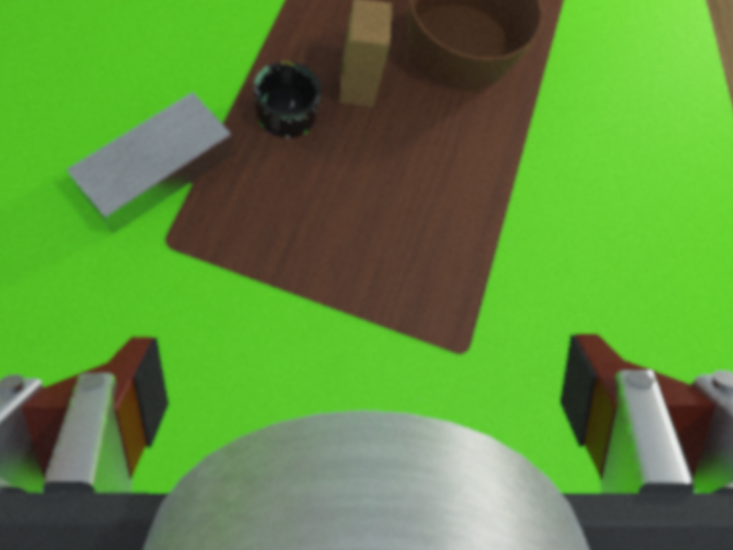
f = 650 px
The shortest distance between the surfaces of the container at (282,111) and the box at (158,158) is 3.0 cm.
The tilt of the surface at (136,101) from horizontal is 0 deg.
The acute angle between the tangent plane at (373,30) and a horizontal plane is 0 deg.
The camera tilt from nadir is 22 deg.
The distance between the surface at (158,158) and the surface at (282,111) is 10.4 cm.
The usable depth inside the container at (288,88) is 2.5 cm.
